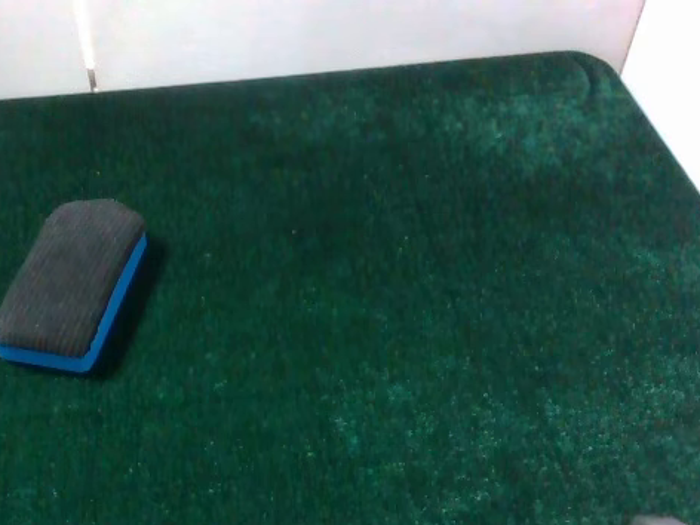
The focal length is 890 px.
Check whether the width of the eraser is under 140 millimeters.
yep

